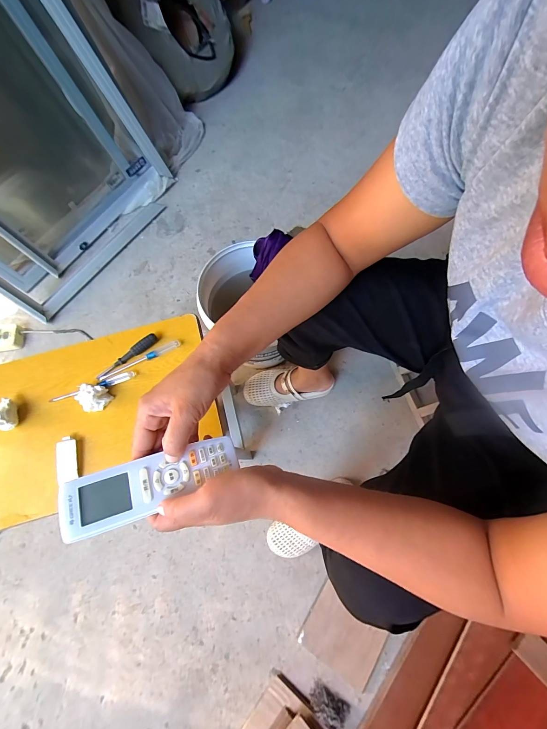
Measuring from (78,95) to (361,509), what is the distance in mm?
1276

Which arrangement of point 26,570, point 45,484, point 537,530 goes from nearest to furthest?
point 537,530 < point 45,484 < point 26,570

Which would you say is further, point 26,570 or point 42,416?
point 26,570

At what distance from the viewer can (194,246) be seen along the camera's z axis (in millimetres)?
1023

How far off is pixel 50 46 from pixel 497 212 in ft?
3.870

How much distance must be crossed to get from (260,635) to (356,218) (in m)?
0.883

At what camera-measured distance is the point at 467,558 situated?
0.780ft

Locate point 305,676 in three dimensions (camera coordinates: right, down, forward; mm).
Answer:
(71, 697, 648)

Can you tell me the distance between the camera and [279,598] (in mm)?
700

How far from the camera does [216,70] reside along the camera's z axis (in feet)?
3.803

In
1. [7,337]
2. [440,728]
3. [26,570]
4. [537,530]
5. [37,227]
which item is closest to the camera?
[537,530]

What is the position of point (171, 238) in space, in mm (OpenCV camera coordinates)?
(-359, -444, 1033)

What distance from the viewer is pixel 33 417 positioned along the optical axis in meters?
0.414

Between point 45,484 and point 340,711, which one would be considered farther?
point 340,711

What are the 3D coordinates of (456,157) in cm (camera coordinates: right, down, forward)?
(12.3, -13.9, 19.7)

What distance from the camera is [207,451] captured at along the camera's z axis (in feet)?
0.967

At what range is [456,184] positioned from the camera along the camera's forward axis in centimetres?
21.8

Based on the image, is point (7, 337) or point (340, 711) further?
point (7, 337)

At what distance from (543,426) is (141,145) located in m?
1.339

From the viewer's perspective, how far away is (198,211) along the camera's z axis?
107.3 centimetres

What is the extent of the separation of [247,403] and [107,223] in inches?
31.86

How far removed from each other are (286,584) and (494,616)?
0.599m

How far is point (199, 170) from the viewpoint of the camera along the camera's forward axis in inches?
44.05
